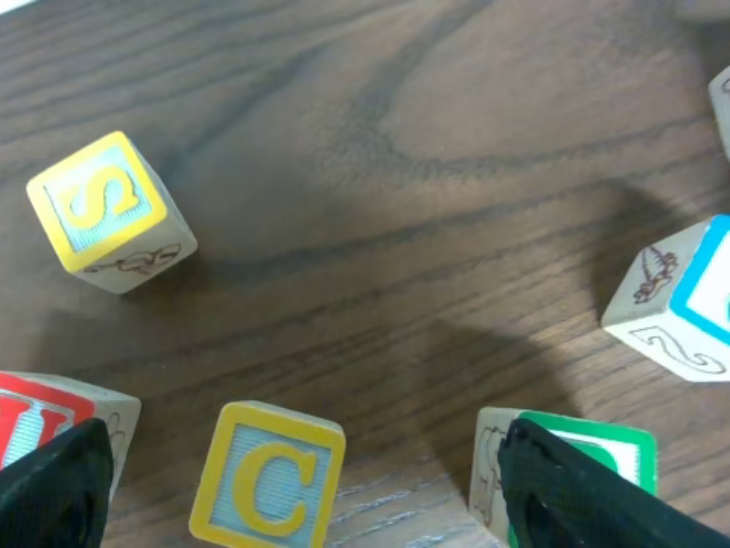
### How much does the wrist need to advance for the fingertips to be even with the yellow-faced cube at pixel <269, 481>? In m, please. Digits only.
0.007

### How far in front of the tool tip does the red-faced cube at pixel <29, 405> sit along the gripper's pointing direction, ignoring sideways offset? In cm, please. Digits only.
2.0

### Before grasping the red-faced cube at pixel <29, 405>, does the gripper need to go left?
Yes

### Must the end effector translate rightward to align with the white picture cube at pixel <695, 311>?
Yes

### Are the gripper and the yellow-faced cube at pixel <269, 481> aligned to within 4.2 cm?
Yes

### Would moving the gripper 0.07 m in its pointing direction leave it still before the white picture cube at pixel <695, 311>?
No

